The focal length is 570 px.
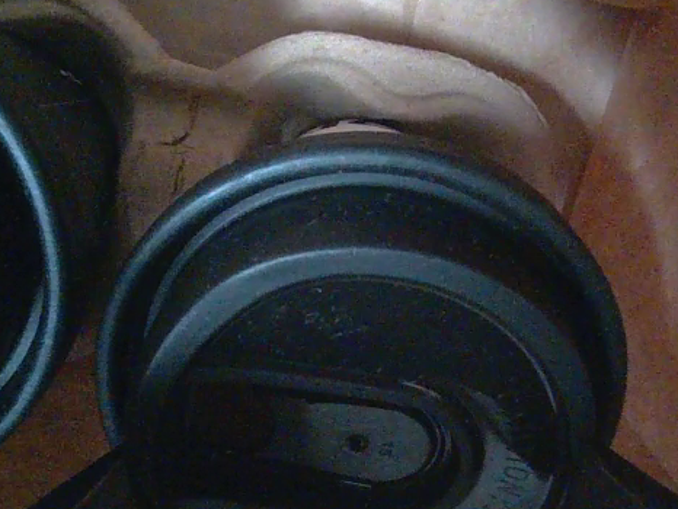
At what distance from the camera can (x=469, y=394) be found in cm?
8.2

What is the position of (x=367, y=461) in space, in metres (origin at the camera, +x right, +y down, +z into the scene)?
(0.004, 0.032, 0.088)

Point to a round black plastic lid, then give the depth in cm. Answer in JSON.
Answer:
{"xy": [363, 380], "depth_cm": 8.1}

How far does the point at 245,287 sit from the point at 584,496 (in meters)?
0.06

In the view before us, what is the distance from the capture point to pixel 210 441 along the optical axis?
0.09 meters

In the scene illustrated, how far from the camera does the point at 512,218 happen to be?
8.5cm

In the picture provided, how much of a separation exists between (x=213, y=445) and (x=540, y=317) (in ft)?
0.17

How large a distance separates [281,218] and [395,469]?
0.141 ft

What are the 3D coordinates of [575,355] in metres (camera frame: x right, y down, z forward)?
(0.033, 0.014, 0.079)

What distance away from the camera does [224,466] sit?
80 mm

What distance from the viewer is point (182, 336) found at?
7.8 cm

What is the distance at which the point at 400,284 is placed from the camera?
0.07 metres

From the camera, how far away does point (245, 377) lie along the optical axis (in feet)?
0.27

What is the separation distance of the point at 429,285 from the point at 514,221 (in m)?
0.02

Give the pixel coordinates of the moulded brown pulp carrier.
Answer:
[319, 74]

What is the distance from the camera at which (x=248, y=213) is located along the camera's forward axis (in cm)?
8.7
